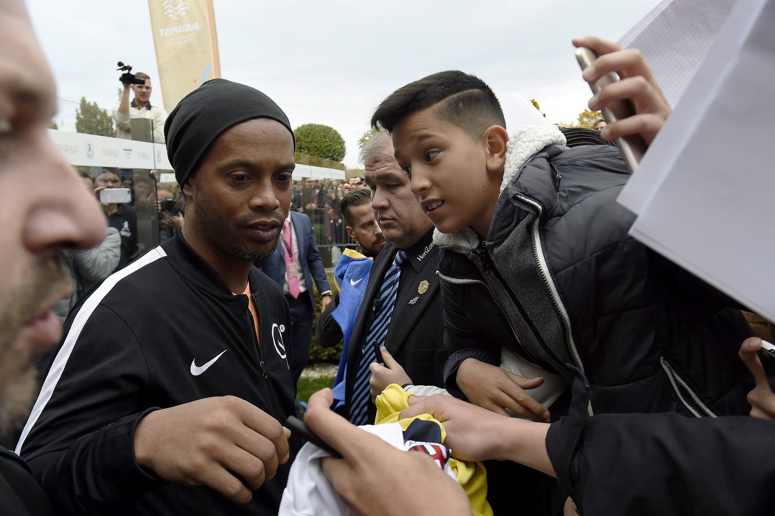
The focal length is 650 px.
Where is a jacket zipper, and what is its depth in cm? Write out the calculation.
Location: (554, 290)
Edge pixels: (523, 196), (593, 414)
Size in the image = √((593 - 523)² + (414 - 196)²) = 229 px
Actual size ≈ 30.8 cm
Distance = focal length × actual size / size in the image = 650 × 30.8 / 229 = 87.4 cm
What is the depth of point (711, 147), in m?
0.559
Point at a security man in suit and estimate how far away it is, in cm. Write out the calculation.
Location: (396, 288)
Edge pixels: (373, 420), (389, 136)
Size in the image = √((389 - 373)² + (420 - 136)²) = 284 px
Actual size ≈ 72.7 cm
Distance = focal length × actual size / size in the image = 650 × 72.7 / 284 = 166.4 cm
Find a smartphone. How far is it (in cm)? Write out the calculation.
Location: (615, 112)
Edge pixels: (582, 46), (639, 161)
Size in the image = √((639 - 582)² + (161 - 46)²) = 128 px
Actual size ≈ 14.0 cm
Distance = focal length × actual size / size in the image = 650 × 14.0 / 128 = 71.1 cm
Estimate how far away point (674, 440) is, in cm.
66.9
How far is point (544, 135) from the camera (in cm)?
101.2
